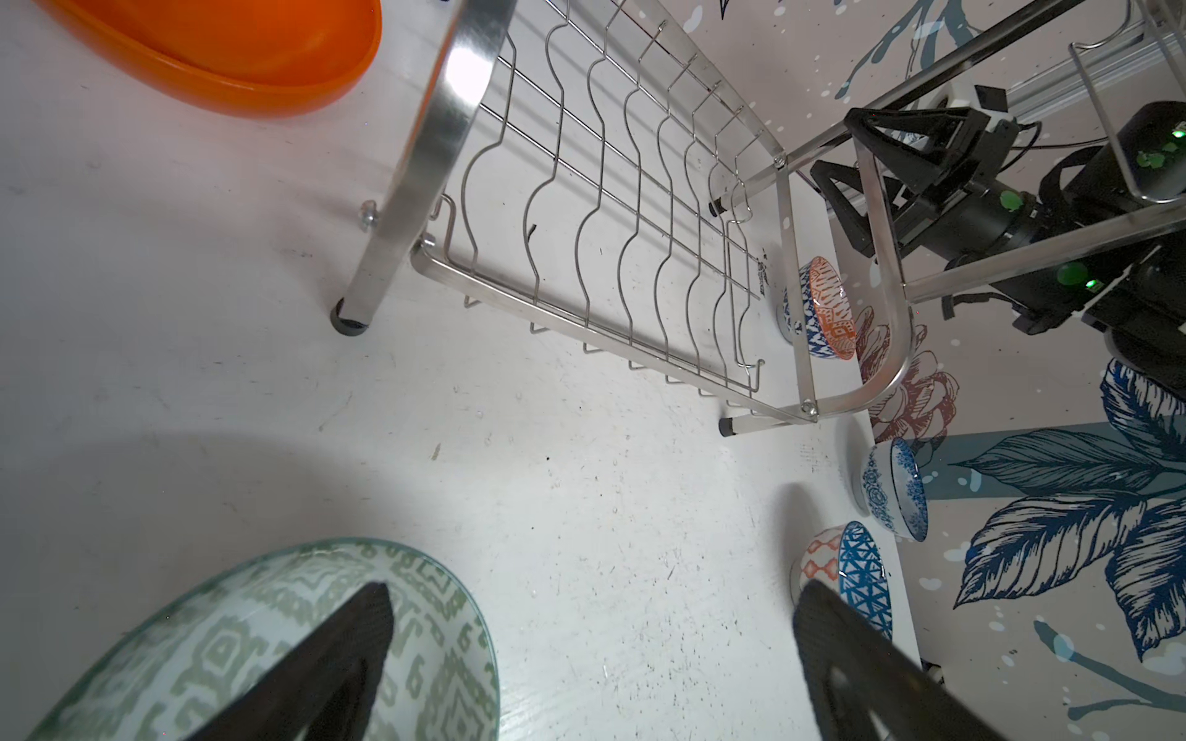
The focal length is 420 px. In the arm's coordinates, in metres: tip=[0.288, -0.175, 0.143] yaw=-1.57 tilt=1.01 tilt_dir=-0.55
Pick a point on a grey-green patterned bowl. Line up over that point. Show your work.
Grey-green patterned bowl: pixel (195, 657)
Going straight down, the gripper lands at: (446, 572)
Error right in the picture ~ -0.063 m
Error up in the picture ~ -0.025 m
Picture right, in the arm's axes = (cos(yaw), sin(yaw)) = (cos(-1.57), sin(-1.57)) = (0.001, -1.000)
Picture up, in the arm's axes = (-sin(yaw), cos(yaw)) = (1.000, 0.001)
Move = error right * picture right + error up * picture up = -0.063 * (0.001, -1.000) + (-0.025) * (1.000, 0.001) = (-0.025, 0.063) m
Target = tip + move = (0.288, -0.175) + (-0.025, 0.063) = (0.263, -0.112) m
Distance to move = sqrt((-0.025)**2 + 0.063**2) = 0.068 m
Lined up to begin with (within 0.02 m)? 0.068 >= 0.02, so no
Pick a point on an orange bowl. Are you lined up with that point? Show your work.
Orange bowl: pixel (249, 57)
Going straight down, the gripper lands at: (446, 572)
Error right in the picture ~ -0.096 m
Error up in the picture ~ 0.190 m
Picture right, in the arm's axes = (cos(yaw), sin(yaw)) = (cos(-1.57), sin(-1.57)) = (0.001, -1.000)
Picture up, in the arm's axes = (-sin(yaw), cos(yaw)) = (1.000, 0.001)
Move = error right * picture right + error up * picture up = -0.096 * (0.001, -1.000) + 0.190 * (1.000, 0.001) = (0.190, 0.096) m
Target = tip + move = (0.288, -0.175) + (0.190, 0.096) = (0.478, -0.079) m
Distance to move = sqrt(0.190**2 + 0.096**2) = 0.213 m
Lined up (within 0.02 m)? 0.213 >= 0.02, so no
